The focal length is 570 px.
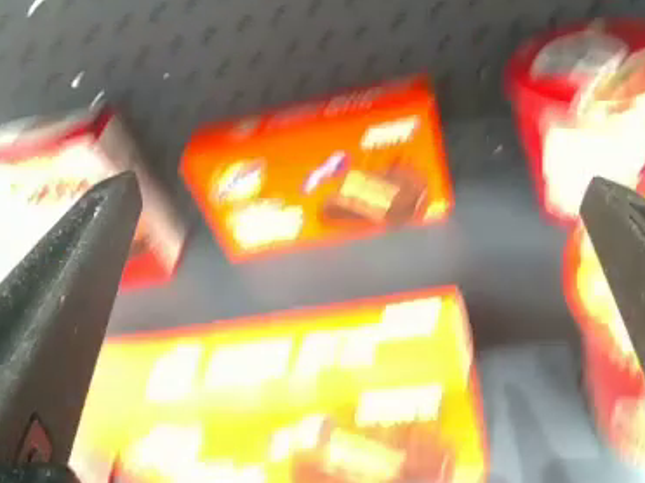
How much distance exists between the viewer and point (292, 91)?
0.400m

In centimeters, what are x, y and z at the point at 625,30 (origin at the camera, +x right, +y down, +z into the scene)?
(18.4, -12.9, 34.1)

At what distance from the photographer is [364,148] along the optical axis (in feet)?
1.257

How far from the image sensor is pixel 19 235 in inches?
16.80

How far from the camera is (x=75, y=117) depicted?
399mm

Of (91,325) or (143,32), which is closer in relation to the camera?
(91,325)

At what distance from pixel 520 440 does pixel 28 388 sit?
27.6 centimetres

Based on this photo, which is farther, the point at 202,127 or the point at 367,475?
the point at 202,127

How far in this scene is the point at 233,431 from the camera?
258mm

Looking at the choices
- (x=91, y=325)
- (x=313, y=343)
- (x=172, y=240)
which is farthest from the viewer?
(x=172, y=240)

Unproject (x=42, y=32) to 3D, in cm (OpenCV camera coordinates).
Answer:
(-18.5, -13.9, 36.7)

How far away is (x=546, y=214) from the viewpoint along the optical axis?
0.406m

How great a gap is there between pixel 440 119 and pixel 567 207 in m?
0.110

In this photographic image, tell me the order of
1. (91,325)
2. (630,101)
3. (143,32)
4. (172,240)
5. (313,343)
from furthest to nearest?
1. (172,240)
2. (143,32)
3. (630,101)
4. (313,343)
5. (91,325)

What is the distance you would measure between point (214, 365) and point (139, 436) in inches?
2.15

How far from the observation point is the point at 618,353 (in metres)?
0.221

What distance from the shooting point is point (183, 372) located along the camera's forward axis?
250mm

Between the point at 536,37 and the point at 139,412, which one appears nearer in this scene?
the point at 139,412

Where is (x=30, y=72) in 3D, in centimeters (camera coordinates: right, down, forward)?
(-20.3, -11.8, 38.7)

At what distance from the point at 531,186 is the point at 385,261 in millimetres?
125

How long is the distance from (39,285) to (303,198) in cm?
32.7

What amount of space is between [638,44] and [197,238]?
0.347m

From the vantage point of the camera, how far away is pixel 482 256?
397mm
